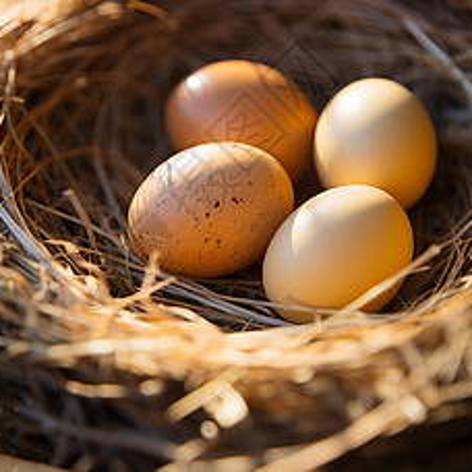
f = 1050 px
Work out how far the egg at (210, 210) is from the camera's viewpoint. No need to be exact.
The egg at (210, 210) sits 357 millimeters from the camera.

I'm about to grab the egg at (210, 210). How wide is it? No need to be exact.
The real width of the egg at (210, 210) is roughly 44 millimeters.

